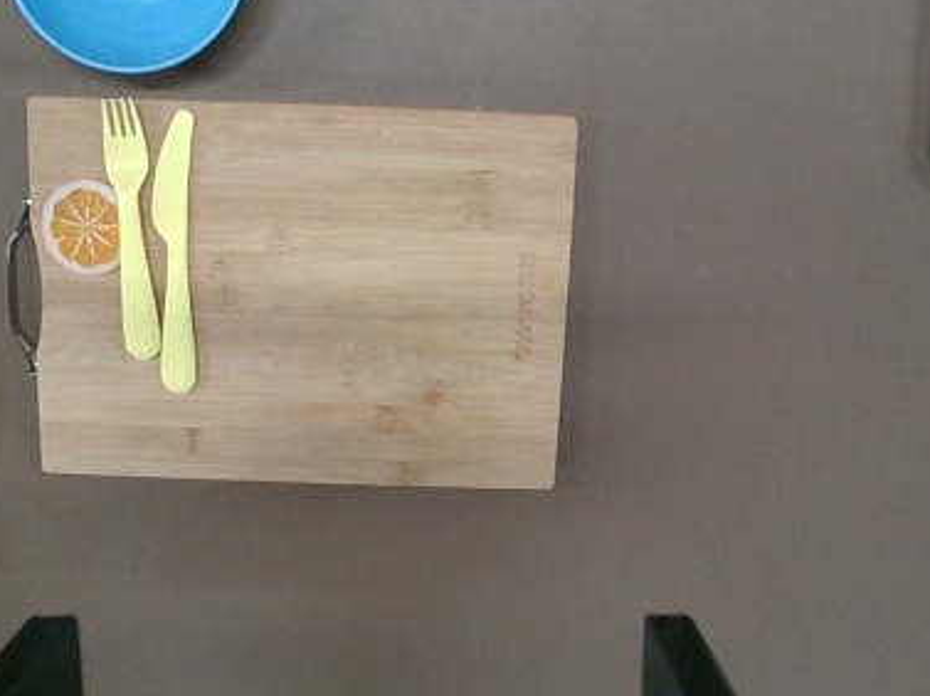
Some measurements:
If the end effector travels 0.9 metres straight along where it's pointed, does it stop short of the cutting board at (381, 250)? Return a boolean.

False

Hey, is the hand aimed at the cutting board at (381, 250) to within about 0.02 metres? Return a boolean.

False

